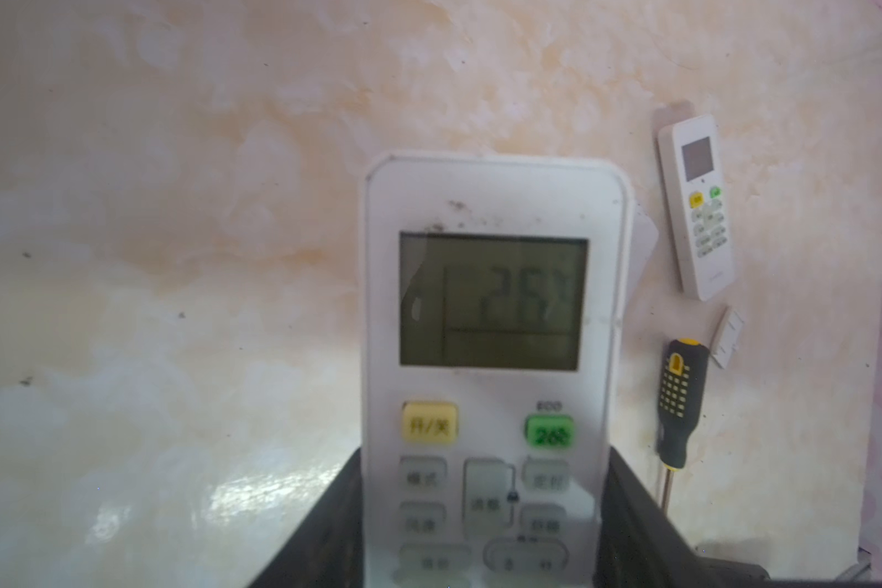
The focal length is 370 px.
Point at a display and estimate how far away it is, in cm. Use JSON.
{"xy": [489, 292], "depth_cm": 7.6}
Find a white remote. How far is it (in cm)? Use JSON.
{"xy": [688, 142], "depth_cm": 27.6}
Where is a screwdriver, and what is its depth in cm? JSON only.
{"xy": [684, 363], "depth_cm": 27.7}
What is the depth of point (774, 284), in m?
0.379
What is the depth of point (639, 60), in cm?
27.0
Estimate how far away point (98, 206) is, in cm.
13.5
